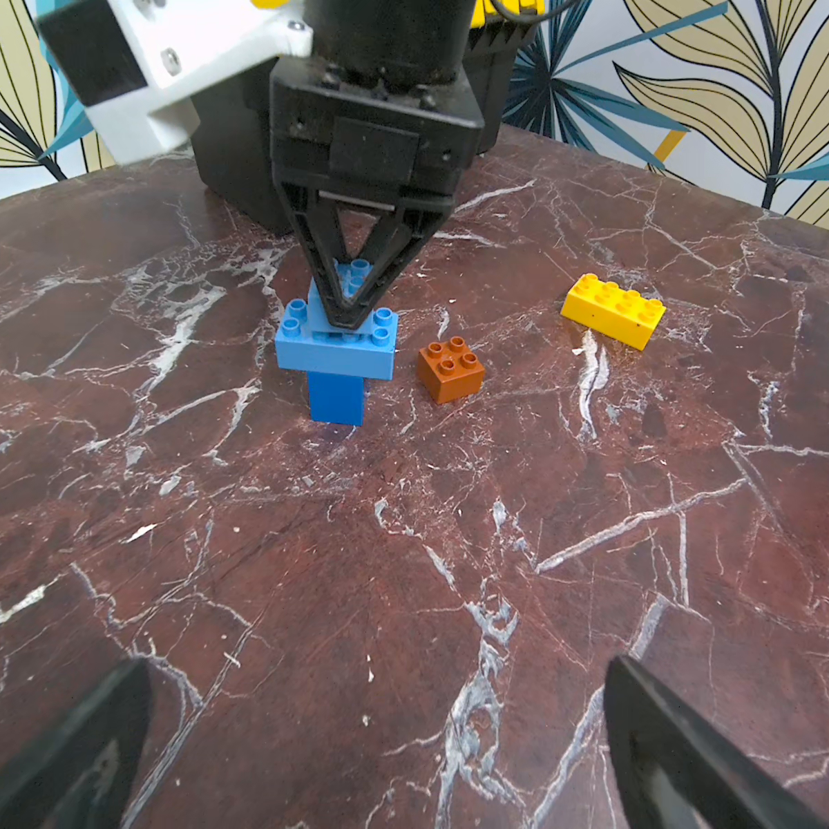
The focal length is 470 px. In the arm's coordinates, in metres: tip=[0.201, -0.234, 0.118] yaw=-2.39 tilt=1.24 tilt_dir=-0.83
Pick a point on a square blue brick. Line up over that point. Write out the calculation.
Square blue brick: pixel (334, 389)
Where the gripper would land: (358, 772)
Gap right in the picture ≈ -0.018 m
Gap up in the picture ≈ 0.164 m
Picture right, in the arm's axes = (cos(yaw), sin(yaw)) = (cos(-2.39), sin(-2.39)) = (-0.731, -0.683)
Picture up, in the arm's axes = (-sin(yaw), cos(yaw)) = (0.683, -0.731)
Move = gap right · picture right + gap up · picture up = -0.018 · (-0.731, -0.683) + 0.164 · (0.683, -0.731) = (0.125, -0.108) m
Goal = tip + move = (0.201, -0.234) + (0.125, -0.108) = (0.326, -0.342) m
Length of the move = √(0.125² + (-0.108)²) = 0.165 m
Lined up to begin with (within 0.02 m)? 0.165 ≥ 0.02, so no
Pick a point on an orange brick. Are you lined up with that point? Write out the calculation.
Orange brick: pixel (450, 369)
Where the gripper would land: (358, 772)
Gap right in the picture ≈ 0.052 m
Gap up in the picture ≈ 0.187 m
Picture right, in the arm's axes = (cos(yaw), sin(yaw)) = (cos(-2.39), sin(-2.39)) = (-0.731, -0.683)
Picture up, in the arm's axes = (-sin(yaw), cos(yaw)) = (0.683, -0.731)
Move = gap right · picture right + gap up · picture up = 0.052 · (-0.731, -0.683) + 0.187 · (0.683, -0.731) = (0.090, -0.172) m
Goal = tip + move = (0.201, -0.234) + (0.090, -0.172) = (0.291, -0.406) m
Length of the move = √(0.090² + (-0.172)²) = 0.194 m
Lined up (within 0.02 m)? 0.194 ≥ 0.02, so no
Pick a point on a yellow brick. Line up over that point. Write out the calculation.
Yellow brick: pixel (602, 306)
Where the gripper would land: (358, 772)
Gap right in the picture ≈ 0.173 m
Gap up in the picture ≈ 0.260 m
Picture right, in the arm's axes = (cos(yaw), sin(yaw)) = (cos(-2.39), sin(-2.39)) = (-0.731, -0.683)
Picture up, in the arm's axes = (-sin(yaw), cos(yaw)) = (0.683, -0.731)
Move = gap right · picture right + gap up · picture up = 0.173 · (-0.731, -0.683) + 0.260 · (0.683, -0.731) = (0.051, -0.308) m
Goal = tip + move = (0.201, -0.234) + (0.051, -0.308) = (0.252, -0.542) m
Length of the move = √(0.051² + (-0.308)²) = 0.312 m
Lined up to begin with (within 0.02 m)? 0.312 ≥ 0.02, so no
